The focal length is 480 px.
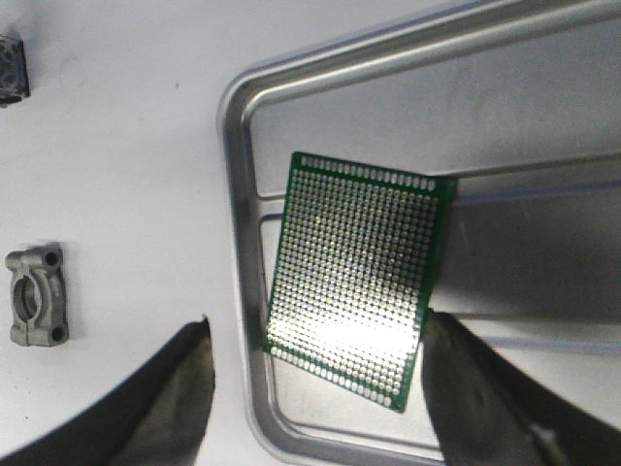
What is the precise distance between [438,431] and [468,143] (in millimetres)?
83

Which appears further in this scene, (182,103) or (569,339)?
(182,103)

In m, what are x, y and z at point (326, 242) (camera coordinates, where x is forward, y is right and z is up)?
(0.172, 0.007, -0.007)

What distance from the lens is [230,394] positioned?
0.679ft

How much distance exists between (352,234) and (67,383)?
0.659 feet

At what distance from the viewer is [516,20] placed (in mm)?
135

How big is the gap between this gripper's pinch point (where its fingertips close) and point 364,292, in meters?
0.05

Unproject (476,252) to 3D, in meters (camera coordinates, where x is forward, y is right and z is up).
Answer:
(0.146, 0.052, -0.009)

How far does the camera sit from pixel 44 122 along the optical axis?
0.26 m

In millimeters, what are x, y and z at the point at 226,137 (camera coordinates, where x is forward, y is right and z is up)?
(187, -32, 33)

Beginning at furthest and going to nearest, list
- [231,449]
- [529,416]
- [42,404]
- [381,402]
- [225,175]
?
[42,404] > [231,449] > [225,175] > [381,402] > [529,416]

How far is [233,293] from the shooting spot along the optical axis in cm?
20.2

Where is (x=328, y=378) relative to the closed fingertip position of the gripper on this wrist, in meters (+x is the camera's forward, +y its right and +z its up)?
(0.060, 0.005, -0.025)

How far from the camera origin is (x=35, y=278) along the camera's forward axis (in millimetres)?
258

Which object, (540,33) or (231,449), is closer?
(540,33)

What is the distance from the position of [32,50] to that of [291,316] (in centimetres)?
21.1

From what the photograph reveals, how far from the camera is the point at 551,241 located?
136 mm

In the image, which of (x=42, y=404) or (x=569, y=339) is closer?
(x=569, y=339)

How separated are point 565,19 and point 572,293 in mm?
74

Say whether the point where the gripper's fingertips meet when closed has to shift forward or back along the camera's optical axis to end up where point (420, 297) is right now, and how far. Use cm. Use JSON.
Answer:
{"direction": "forward", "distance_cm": 3.9}

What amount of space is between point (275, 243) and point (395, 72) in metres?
0.08

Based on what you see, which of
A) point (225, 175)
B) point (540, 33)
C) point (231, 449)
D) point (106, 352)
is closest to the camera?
point (540, 33)

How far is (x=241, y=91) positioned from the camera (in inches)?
7.19

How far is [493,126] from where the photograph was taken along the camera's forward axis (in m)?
0.14

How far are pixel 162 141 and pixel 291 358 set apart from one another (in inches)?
4.43

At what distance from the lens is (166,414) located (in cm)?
8.4

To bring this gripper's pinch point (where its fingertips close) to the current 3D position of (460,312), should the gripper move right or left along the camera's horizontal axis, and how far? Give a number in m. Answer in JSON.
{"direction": "right", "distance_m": 0.045}
